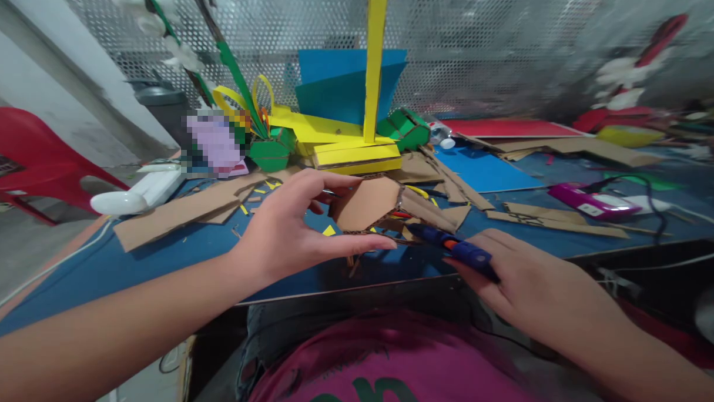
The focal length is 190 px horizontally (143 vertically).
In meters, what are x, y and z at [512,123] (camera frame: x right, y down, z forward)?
(0.505, -0.336, 0.699)

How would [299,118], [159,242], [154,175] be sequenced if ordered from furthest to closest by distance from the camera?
[299,118] > [154,175] > [159,242]

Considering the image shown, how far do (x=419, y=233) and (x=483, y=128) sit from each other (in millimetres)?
621

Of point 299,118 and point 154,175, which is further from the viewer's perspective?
point 299,118

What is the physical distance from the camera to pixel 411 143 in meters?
0.533

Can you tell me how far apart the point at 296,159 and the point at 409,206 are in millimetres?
400

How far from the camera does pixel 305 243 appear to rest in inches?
5.66

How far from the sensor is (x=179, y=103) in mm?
369

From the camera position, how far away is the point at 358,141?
40.8 centimetres

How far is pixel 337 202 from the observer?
0.614 feet

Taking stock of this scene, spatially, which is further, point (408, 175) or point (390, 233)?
point (408, 175)

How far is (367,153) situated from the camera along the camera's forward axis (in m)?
0.380

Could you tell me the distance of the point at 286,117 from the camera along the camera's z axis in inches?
18.51

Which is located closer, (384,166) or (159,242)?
(159,242)

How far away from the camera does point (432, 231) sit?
0.231 meters

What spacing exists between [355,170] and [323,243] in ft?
0.873

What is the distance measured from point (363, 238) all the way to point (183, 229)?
308 millimetres

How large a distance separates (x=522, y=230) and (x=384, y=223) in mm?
224

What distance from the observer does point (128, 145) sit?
1.438 metres

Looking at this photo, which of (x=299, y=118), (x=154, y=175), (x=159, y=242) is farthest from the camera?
(x=299, y=118)

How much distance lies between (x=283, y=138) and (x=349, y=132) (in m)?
0.208

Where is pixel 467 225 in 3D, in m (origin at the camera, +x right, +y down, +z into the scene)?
(0.176, 0.053, 0.331)

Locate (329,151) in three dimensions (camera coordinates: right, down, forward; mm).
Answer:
(-55, -131, 370)
